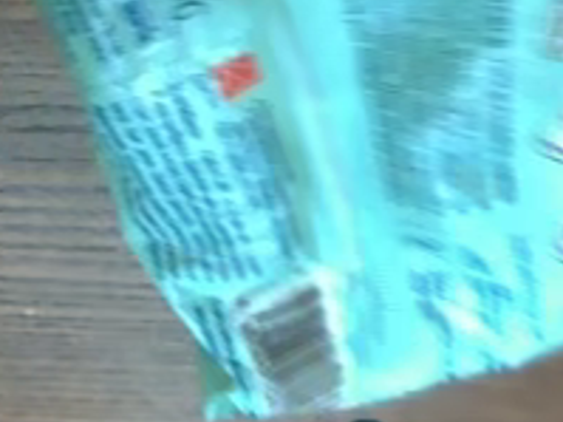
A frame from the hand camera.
| range to the small barcode located at (287, 338) | 137 mm |
| distance pixel (117, 171) to pixel (422, 338) | 54 mm |
| distance the small barcode located at (287, 338) to the packet located at (340, 18) | 52 mm |
